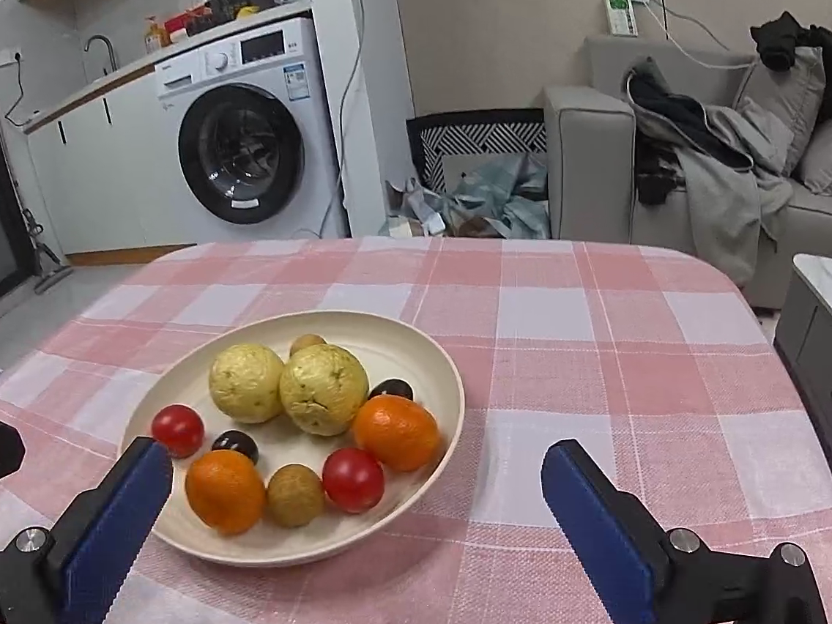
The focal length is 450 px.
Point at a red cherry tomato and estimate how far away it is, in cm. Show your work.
Pixel: (354, 477)
Endpoints: (322, 480), (384, 480)
Apparent span = 384 - 322 = 62 px
Physical span ≈ 2.7 cm
Depth = focal length * physical span / apparent span = 450 * 2.7 / 62 = 19.6 cm
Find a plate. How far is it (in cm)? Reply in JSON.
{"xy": [391, 347], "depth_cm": 29.1}
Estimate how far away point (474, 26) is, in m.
1.369
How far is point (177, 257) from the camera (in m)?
0.561
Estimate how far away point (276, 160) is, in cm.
142.3
